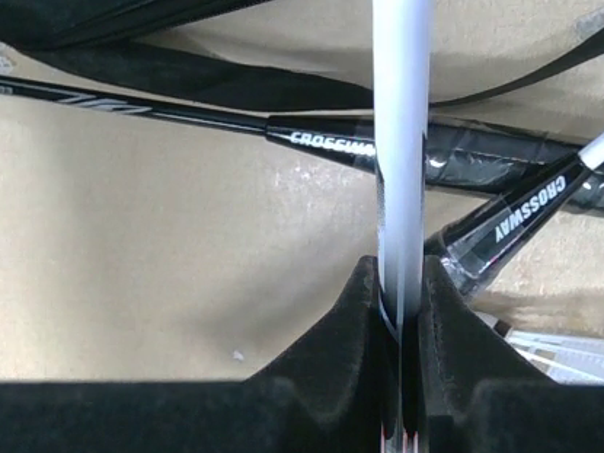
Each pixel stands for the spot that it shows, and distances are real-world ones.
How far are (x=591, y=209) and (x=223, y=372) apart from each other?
0.202m

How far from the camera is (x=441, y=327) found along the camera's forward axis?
9.7cm

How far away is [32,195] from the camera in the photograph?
0.321 m

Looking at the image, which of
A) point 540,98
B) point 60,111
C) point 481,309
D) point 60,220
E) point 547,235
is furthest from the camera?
point 60,220

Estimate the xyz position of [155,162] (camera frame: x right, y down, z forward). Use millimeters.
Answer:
(-62, -28, 289)

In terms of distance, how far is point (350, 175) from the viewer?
0.258 metres

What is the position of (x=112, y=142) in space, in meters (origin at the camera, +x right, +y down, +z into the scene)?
(-0.081, -0.037, 0.292)

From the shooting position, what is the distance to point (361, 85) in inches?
9.38

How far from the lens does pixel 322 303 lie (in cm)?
29.1

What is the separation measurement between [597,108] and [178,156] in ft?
0.569

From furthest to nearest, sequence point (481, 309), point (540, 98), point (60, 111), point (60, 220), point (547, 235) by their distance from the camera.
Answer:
point (60, 220)
point (60, 111)
point (481, 309)
point (547, 235)
point (540, 98)

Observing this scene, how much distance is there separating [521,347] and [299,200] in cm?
11.3

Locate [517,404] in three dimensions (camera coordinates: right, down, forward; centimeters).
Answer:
(1.1, 0.9, 3.3)

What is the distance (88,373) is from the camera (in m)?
0.362

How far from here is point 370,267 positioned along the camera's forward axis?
0.438ft

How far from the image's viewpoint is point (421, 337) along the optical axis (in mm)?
96

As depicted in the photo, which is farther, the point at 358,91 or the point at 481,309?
the point at 481,309

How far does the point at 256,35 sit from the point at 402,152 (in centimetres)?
17.3

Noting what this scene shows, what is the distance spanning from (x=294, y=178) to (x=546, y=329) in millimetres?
124

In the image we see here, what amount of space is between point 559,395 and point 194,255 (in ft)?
0.912

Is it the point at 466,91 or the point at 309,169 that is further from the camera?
the point at 309,169

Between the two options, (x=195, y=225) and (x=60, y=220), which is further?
(x=60, y=220)

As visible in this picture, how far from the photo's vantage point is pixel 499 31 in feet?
0.700
